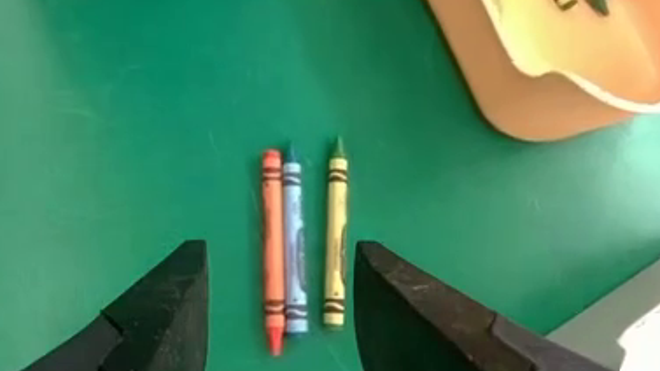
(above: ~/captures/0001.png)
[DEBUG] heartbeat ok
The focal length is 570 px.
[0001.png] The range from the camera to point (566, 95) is 0.249 m.
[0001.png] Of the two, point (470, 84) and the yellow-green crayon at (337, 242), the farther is point (470, 84).
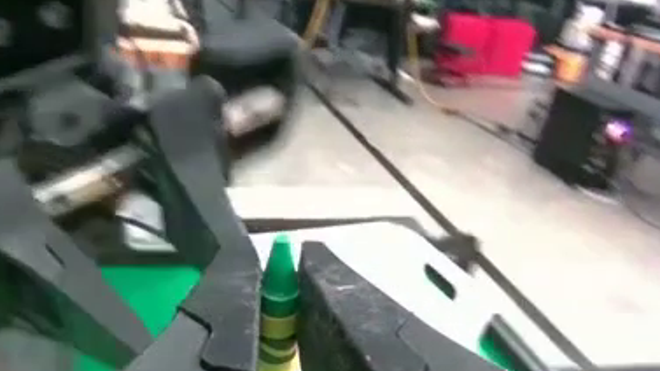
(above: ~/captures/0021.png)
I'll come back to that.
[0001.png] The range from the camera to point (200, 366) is 0.092 m.
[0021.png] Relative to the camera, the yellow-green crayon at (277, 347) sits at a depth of 0.100 m.
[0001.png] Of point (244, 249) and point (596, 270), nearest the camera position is point (244, 249).
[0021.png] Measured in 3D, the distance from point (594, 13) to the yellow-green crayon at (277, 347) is 4.831 m.
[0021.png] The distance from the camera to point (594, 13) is 4.372 m.
